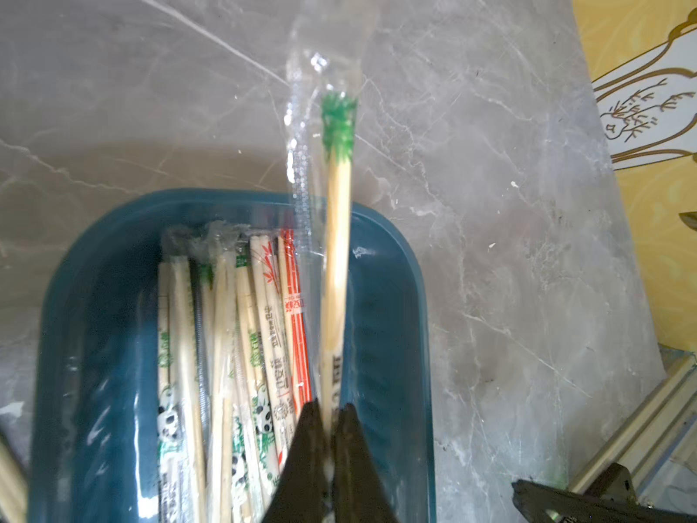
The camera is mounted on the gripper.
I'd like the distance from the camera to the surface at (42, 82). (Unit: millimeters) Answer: About 139mm
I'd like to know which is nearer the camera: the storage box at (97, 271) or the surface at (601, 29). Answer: The storage box at (97, 271)
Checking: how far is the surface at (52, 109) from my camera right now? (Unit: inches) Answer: About 5.5in
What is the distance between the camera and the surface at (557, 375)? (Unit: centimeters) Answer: About 31.0cm
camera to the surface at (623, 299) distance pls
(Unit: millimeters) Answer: About 371mm
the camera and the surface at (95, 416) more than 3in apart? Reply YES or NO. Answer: YES
